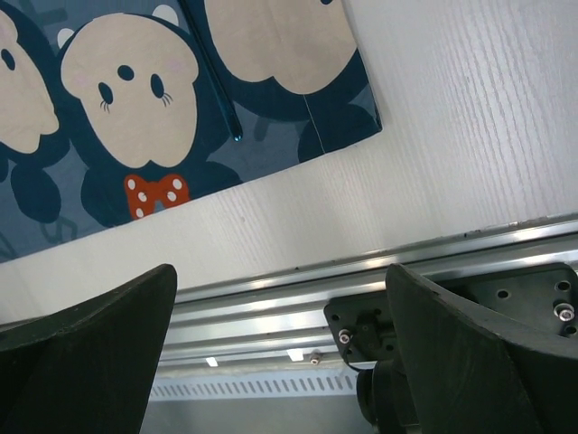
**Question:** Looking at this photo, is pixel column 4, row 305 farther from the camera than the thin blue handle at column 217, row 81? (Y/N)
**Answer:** Y

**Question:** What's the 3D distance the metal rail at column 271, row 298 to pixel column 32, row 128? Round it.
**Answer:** 30 centimetres

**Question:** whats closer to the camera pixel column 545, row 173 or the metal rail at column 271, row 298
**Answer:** pixel column 545, row 173

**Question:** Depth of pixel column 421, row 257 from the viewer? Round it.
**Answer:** 29 centimetres

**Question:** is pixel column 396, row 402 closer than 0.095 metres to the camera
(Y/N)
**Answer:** N

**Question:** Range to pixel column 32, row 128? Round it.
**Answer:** 35 centimetres

